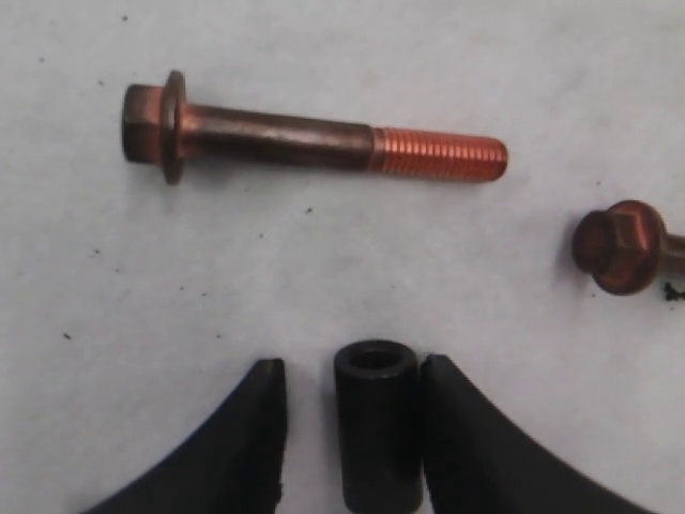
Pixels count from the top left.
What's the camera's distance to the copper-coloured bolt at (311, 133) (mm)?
About 103mm.
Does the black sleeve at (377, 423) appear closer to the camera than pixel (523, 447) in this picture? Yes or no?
No.
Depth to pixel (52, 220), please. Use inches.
About 4.3in.
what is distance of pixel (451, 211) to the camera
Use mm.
About 120mm.
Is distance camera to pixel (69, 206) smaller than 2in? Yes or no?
No.
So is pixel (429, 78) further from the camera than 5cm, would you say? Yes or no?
Yes.
